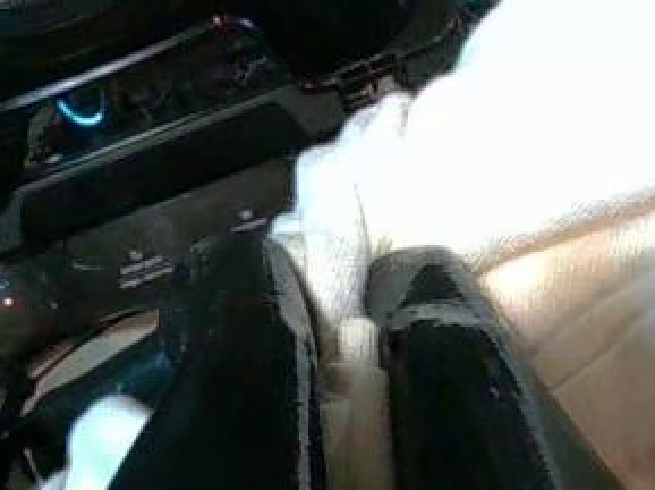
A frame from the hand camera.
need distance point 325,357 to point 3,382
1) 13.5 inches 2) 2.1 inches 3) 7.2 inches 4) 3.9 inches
4)
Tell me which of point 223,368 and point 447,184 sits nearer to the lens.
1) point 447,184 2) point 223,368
2)
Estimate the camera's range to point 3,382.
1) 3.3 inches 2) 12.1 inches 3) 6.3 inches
3)
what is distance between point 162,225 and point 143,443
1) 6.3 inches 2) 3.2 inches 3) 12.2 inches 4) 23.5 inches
4)
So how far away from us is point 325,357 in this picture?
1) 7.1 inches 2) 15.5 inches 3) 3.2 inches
3)
